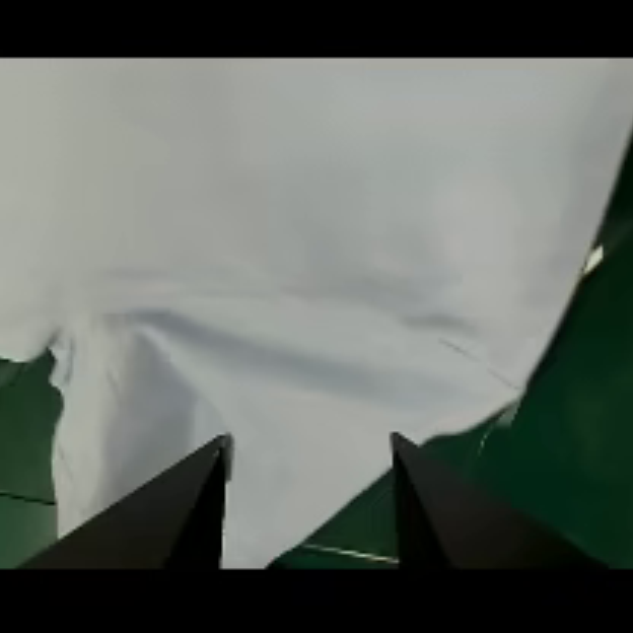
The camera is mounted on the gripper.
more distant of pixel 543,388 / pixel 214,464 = pixel 543,388
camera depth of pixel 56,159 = 29 centimeters
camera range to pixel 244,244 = 28 centimeters
